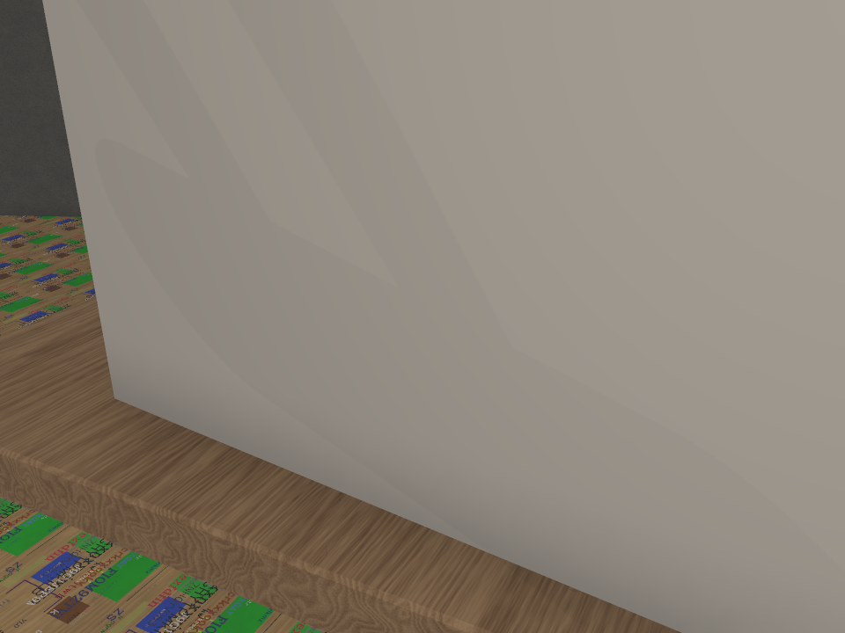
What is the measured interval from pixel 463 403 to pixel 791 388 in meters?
0.106

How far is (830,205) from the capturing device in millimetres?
190

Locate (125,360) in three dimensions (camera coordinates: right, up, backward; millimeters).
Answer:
(-143, -21, -382)

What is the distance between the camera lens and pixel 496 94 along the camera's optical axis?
0.748 ft

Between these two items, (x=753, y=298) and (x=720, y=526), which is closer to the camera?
(x=753, y=298)

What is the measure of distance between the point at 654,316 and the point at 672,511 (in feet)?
0.209

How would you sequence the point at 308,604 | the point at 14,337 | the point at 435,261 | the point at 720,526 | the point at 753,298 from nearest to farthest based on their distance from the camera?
the point at 753,298 → the point at 720,526 → the point at 435,261 → the point at 308,604 → the point at 14,337

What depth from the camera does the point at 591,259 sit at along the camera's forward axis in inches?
9.03

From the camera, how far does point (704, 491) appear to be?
9.26 inches

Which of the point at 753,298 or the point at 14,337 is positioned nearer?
the point at 753,298

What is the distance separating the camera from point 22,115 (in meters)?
3.105

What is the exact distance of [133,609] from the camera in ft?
4.123

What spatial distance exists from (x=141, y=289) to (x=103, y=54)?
10.0 centimetres

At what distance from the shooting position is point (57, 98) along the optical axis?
306.9 cm

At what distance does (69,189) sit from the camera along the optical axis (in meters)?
3.214

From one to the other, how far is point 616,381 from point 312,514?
139 millimetres

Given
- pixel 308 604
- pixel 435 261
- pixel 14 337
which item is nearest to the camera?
pixel 435 261

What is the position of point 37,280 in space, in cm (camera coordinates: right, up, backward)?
(-125.8, 11.9, -259.5)

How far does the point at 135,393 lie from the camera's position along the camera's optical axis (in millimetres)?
386

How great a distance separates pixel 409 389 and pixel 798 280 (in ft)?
0.446

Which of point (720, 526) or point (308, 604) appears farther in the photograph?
point (308, 604)

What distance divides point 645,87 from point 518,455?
0.127 m

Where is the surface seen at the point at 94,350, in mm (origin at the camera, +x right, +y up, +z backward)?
(-185, -19, -449)
